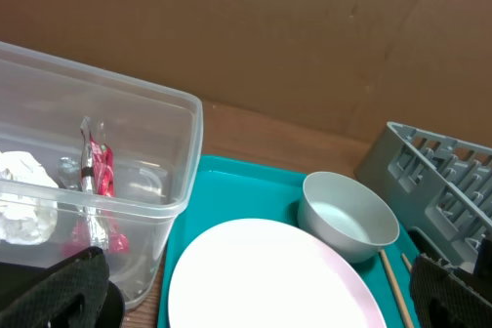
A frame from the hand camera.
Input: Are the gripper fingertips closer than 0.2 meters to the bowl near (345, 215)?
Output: No
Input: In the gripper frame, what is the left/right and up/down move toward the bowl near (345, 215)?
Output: Right: 4.3 inches, down: 7.1 inches
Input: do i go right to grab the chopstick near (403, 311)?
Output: Yes
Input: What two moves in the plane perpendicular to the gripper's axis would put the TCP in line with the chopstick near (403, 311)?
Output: Right: 5.6 inches, down: 8.2 inches
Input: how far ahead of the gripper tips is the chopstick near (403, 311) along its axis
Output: 5.6 inches
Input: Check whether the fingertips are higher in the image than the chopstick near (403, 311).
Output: Yes
